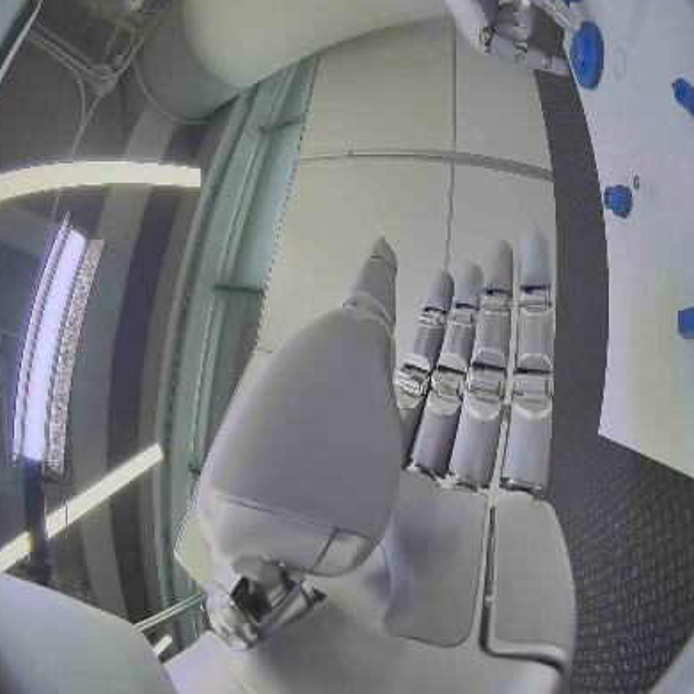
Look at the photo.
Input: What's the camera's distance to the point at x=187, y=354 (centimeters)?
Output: 183.1 cm.
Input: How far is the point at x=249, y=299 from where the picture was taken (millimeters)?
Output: 2026 mm.
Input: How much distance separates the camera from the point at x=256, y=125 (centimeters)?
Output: 196.2 cm.
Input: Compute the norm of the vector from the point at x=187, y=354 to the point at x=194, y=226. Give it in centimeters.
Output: 85.1 cm.
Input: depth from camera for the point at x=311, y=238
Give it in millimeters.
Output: 1326 mm.
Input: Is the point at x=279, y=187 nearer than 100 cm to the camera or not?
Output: No.
